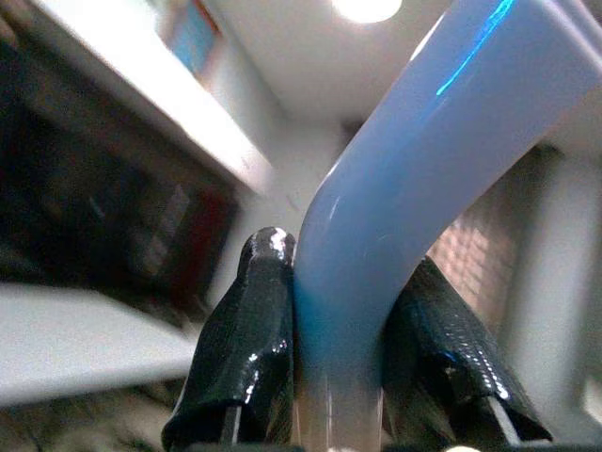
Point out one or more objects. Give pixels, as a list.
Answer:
- blurred dustpan (422,169)

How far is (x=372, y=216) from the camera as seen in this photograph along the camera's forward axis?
0.205 ft

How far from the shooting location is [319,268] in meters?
0.066

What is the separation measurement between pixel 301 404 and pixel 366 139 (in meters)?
0.056

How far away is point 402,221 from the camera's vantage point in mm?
63

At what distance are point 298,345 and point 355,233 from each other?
27mm

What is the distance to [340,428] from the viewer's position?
81 mm

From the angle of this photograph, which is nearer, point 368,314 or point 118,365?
point 368,314

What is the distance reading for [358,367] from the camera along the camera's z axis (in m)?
0.076

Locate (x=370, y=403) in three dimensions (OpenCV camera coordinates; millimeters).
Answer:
(14, 38, 81)

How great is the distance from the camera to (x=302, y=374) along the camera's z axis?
77 millimetres

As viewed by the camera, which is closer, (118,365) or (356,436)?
(356,436)

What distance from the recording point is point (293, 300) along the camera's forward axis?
2.75 inches

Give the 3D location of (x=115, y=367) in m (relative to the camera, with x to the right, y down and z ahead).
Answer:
(-0.423, 0.327, 0.860)

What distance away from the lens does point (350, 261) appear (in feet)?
0.210

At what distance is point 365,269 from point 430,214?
14mm

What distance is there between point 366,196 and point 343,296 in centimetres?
1.8

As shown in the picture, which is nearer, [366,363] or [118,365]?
[366,363]
